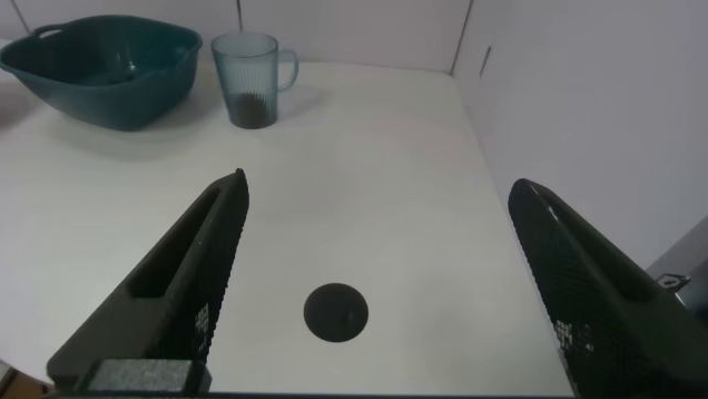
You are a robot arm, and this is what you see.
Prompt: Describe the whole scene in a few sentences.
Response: Two dark gripper fingers reach in from the lower corners over a white tabletop with a flat, black, round object between them. Farther back are a dark teal basin and a clear ribbed mug with something dark at the bottom. Pale walls or panels stand behind the table and to the right.

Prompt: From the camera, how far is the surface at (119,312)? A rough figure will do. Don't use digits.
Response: seven centimetres

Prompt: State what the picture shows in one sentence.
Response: A gripper's open fingers are above a white table holding a black round object, a teal basin and a see-through mug with a handle.

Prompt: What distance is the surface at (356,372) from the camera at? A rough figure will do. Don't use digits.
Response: twenty-nine centimetres

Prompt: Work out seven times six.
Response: Forty-two

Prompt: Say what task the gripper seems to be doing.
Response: The gripper seems to be reaching toward a dark round object on the table, perhaps to pick it up.

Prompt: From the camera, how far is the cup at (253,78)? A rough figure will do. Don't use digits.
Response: forty-six centimetres

